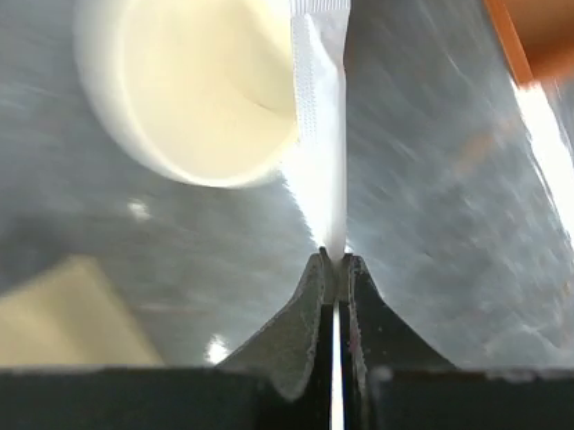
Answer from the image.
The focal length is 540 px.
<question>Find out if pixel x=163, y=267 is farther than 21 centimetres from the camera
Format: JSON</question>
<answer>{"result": true}</answer>
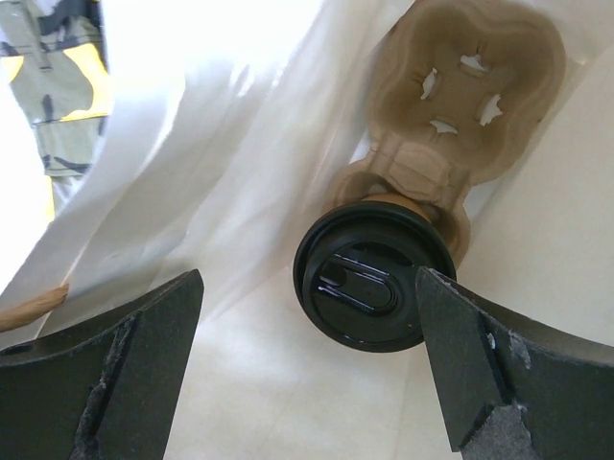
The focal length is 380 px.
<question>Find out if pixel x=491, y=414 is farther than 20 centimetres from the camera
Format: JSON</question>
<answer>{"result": false}</answer>
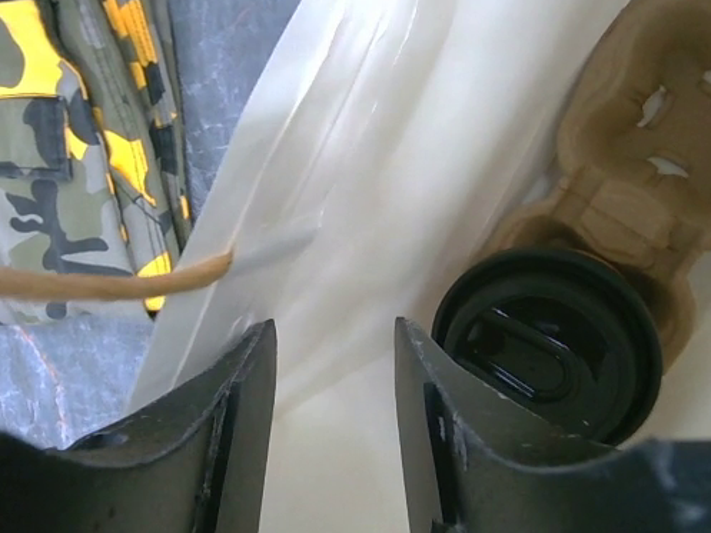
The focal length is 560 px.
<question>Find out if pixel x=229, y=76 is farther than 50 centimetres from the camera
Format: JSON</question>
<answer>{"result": false}</answer>
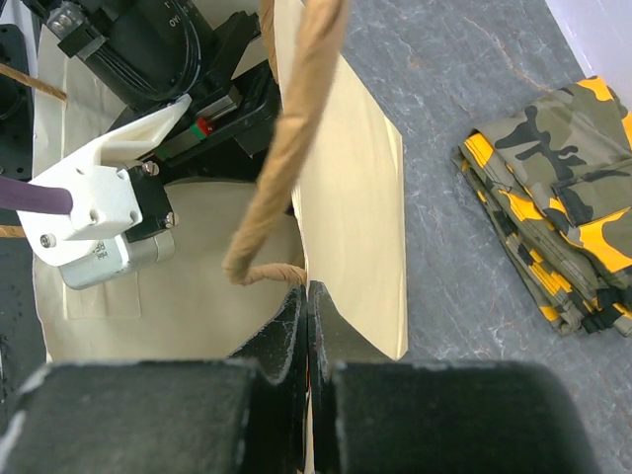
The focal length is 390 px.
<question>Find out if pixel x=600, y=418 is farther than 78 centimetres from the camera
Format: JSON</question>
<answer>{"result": false}</answer>
